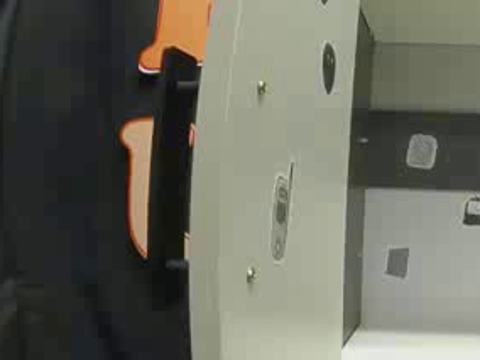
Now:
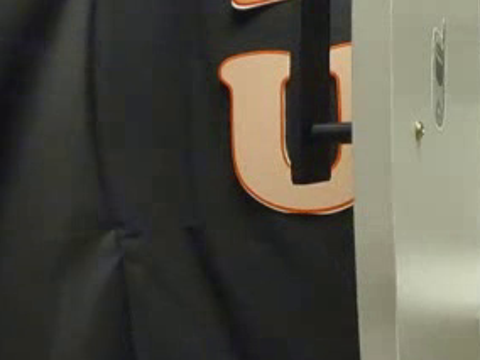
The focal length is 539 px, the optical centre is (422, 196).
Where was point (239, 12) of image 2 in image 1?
[144, 75]
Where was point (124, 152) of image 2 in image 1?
[27, 203]
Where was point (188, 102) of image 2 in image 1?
[91, 156]
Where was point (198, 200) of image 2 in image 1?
[96, 255]
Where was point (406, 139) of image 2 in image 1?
[238, 283]
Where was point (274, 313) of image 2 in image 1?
out of view
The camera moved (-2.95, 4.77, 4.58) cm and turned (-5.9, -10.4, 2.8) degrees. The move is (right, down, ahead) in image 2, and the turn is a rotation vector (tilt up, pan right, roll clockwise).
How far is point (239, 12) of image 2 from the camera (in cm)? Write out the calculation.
In image 1: (144, 75)
Lens distortion: too large to triangulate
Estimated depth ≈ 87.3 cm
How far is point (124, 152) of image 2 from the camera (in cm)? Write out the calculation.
In image 1: (27, 203)
Lens distortion: too large to triangulate
Estimated depth ≈ 89.6 cm
